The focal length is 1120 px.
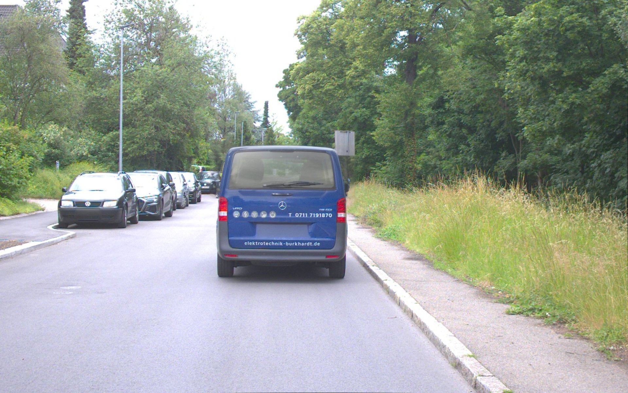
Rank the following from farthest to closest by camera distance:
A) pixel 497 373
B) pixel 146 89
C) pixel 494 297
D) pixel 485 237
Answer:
pixel 146 89, pixel 485 237, pixel 494 297, pixel 497 373

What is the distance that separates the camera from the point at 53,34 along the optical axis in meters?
52.4

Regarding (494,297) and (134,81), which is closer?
(494,297)

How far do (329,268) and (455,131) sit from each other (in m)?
43.8

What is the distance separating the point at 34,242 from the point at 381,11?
2724 centimetres

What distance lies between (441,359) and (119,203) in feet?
66.3

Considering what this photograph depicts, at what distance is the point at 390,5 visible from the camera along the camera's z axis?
47.6 m

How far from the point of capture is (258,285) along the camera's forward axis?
50.6 feet

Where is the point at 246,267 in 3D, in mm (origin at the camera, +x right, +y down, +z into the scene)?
(-930, 1059, 15897)

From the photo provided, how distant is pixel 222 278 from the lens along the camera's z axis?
15.8 metres

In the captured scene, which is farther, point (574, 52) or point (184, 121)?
point (184, 121)

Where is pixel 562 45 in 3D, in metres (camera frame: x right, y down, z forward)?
(6.93, -4.04, 31.02)

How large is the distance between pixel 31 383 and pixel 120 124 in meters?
65.4

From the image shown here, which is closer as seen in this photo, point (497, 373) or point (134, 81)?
point (497, 373)

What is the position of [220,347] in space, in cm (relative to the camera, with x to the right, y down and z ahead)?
(-80, 134, 976)

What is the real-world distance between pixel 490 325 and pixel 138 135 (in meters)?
59.7

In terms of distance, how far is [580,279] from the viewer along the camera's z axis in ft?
37.0

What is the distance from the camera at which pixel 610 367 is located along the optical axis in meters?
8.64

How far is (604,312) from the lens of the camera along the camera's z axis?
10.4 m

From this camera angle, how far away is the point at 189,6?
72740 millimetres

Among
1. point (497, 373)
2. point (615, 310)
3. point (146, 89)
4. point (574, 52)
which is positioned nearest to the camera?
point (497, 373)

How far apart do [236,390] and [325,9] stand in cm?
7191

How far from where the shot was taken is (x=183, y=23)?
2945 inches
